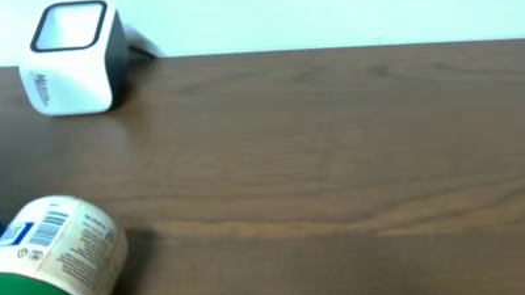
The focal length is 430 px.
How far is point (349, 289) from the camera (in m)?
0.258
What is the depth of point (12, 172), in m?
0.378
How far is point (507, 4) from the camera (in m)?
0.510
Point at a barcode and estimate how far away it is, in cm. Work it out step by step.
Position in the image: (46, 232)
Endpoints: (38, 244), (59, 212)
Apparent span = √((59 - 38)² + (244 - 212)²) = 38 px
Actual span ≈ 2.0 cm
Distance = focal length × actual span / apparent span = 430 × 2.0 / 38 = 22.6 cm
